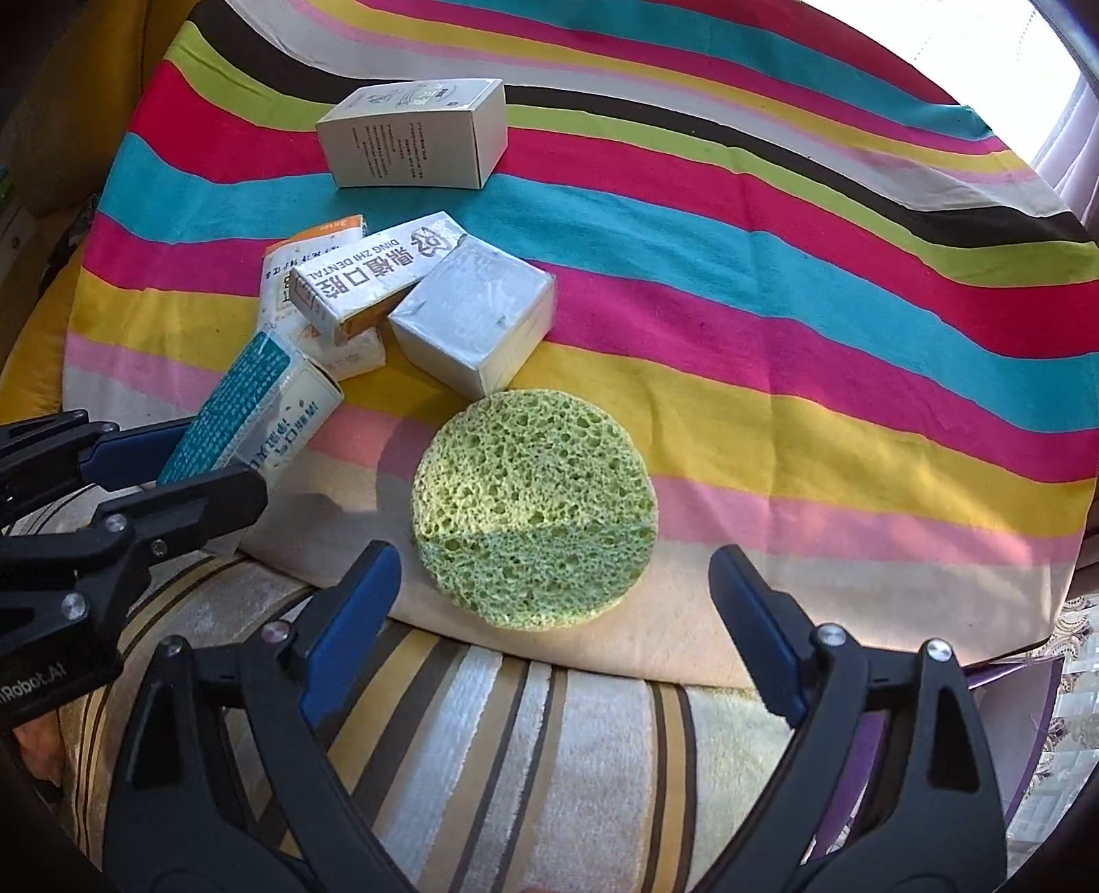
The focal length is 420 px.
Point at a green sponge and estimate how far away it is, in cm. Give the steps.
Pixel: (532, 491)
Opposite edges: (412, 510), (656, 510)
Size in pixels = 656 - 412 = 244 px
Physical size ≈ 7.6 cm
Distance from the camera = focal length × physical size / size in pixels = 420 × 7.6 / 244 = 13.1 cm
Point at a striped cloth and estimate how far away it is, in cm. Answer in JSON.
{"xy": [825, 302], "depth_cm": 19.0}
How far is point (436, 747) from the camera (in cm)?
8.2
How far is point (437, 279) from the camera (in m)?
0.135
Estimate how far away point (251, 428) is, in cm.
9.3
